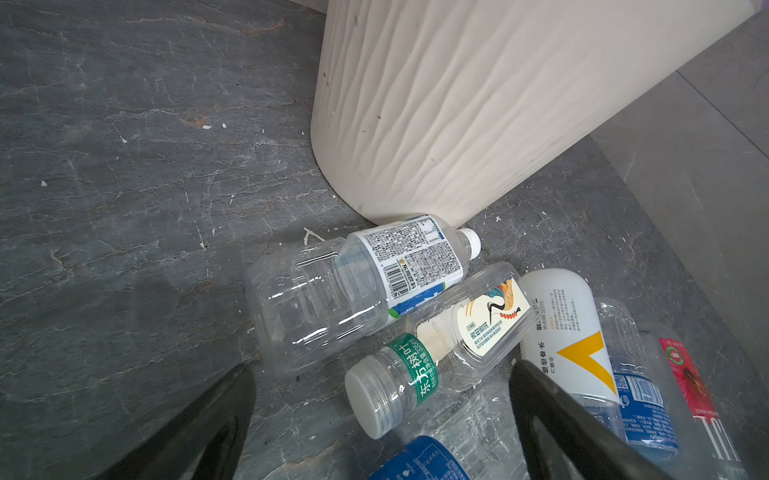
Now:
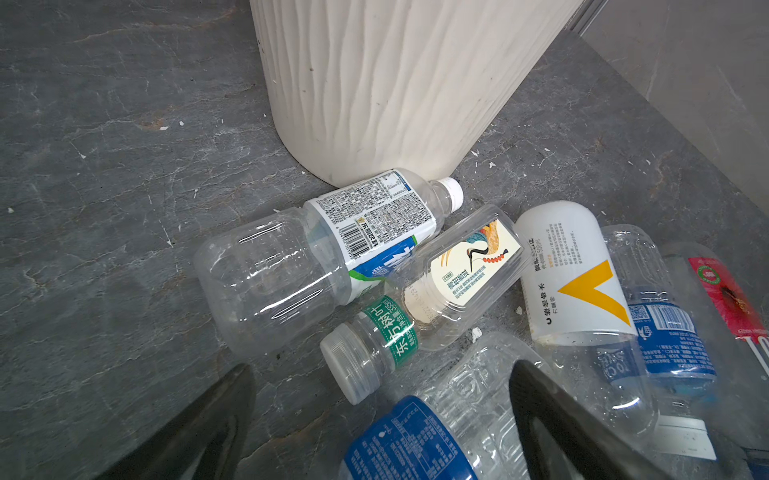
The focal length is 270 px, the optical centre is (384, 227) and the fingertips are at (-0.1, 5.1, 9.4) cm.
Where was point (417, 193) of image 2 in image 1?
[449, 243]
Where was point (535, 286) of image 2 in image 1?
[535, 344]
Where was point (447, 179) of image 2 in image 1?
[468, 230]
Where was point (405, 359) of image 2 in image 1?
[425, 399]
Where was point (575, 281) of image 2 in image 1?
[572, 346]
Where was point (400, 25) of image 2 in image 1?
[476, 107]
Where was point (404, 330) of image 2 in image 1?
[429, 371]
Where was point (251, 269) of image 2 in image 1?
[301, 292]
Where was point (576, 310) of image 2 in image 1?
[571, 373]
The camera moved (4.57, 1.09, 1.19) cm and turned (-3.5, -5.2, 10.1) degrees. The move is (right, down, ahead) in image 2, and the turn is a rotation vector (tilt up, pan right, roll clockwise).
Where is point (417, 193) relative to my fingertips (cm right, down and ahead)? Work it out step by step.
Match in image 1: (449, 243)
Lens distortion: small
With the camera's turn undone = (449, 243) rotated by (3.5, 5.2, -10.1) degrees = (476, 213)
Disparity in x = 476 - 417 = 59 px
Pixels from centre = 476 - 384 = 92 px
Depth = (focal length · move right - pixels from centre · move ahead) / disparity = (270 · 4.57 - 92 · 1.19) / 59 = (1233.9 - 109.48) / 59 = 1124.42 / 59 = 19.1 cm
Right of the camera ≈ 2.4 cm
Down from the camera ≈ -2.2 cm
Offset = (right, down, depth) - fingertips = (2.4, -2.2, 19.1) - (-0.1, 5.1, 9.4) = (2.5, -7.3, 9.7) cm
Is that point where the fingertips would close? no
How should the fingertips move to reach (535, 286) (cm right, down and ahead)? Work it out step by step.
Match in image 1: (535, 344)
Lens distortion: small
With the camera's turn undone = (535, 344) rotated by (3.5, 5.2, -10.1) degrees = (583, 300)
Disparity in x = 583 - 535 = 48 px
Pixels from centre = 583 - 384 = 199 px
Depth = (focal length · move right - pixels from centre · move ahead) / disparity = (270 · 4.57 - 199 · 1.19) / 48 = (1233.9 - 236.81) / 48 = 997.09 / 48 = 20.8 cm
Right of the camera ≈ 11.7 cm
Down from the camera ≈ 4.2 cm
Offset = (right, down, depth) - fingertips = (11.7, 4.2, 20.8) - (-0.1, 5.1, 9.4) = (11.8, -0.9, 11.4) cm
Is that point where the fingertips would close? no
